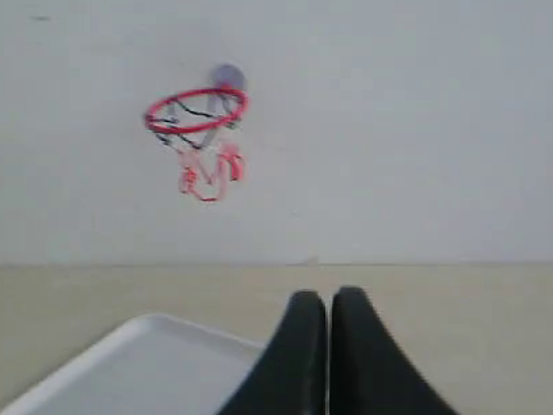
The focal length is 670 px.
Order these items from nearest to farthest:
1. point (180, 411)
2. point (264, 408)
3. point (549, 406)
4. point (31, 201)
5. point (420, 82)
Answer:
point (264, 408) < point (549, 406) < point (180, 411) < point (420, 82) < point (31, 201)

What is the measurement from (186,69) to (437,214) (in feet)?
1.065

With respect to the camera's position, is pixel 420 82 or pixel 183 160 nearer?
pixel 420 82

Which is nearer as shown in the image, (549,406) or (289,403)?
(289,403)

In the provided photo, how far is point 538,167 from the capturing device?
2.251ft

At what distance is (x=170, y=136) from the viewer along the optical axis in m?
0.792

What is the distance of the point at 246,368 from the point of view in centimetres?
64.8

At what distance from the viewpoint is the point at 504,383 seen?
568 millimetres

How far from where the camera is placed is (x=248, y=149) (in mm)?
770

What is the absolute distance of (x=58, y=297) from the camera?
33.43 inches

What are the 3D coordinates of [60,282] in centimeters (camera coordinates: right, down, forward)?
(-27.2, 9.4, 88.5)

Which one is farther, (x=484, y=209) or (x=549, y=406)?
(x=484, y=209)

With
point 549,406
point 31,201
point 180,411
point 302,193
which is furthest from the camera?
point 31,201

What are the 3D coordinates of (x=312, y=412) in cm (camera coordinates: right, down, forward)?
(0.4, 2.4, 8.0)

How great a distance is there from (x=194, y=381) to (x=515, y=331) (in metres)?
0.305

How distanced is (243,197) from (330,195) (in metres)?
0.106

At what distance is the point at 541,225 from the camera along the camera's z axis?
711mm

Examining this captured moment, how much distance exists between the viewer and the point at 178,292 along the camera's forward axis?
2.664ft

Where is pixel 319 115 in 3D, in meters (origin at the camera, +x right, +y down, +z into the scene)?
(0.047, -0.101, 0.729)

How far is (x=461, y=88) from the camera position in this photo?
675 millimetres

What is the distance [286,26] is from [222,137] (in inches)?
5.98

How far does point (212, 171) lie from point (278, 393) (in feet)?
2.355

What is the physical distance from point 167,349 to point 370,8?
403 millimetres
